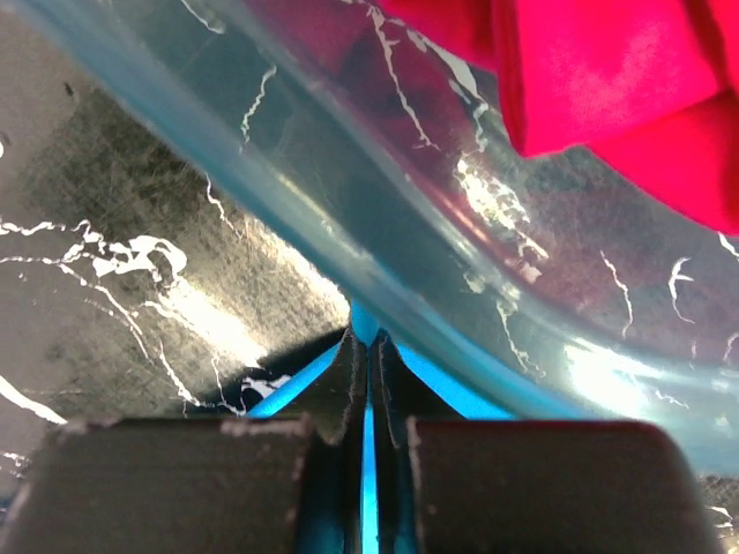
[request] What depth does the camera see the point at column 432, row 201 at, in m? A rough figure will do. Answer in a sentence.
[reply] The point at column 432, row 201 sits 0.13 meters from the camera.
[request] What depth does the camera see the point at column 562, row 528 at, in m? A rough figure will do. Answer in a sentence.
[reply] The point at column 562, row 528 sits 0.03 meters from the camera.
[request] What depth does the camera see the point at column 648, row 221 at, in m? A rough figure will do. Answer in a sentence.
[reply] The point at column 648, row 221 sits 0.13 meters from the camera.
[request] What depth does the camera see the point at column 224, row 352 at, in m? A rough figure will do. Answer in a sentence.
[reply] The point at column 224, row 352 sits 0.16 meters from the camera.
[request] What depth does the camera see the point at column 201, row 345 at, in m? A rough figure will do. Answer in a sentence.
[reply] The point at column 201, row 345 sits 0.16 meters from the camera.
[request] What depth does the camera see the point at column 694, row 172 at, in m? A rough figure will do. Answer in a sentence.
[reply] The point at column 694, row 172 sits 0.08 meters from the camera.
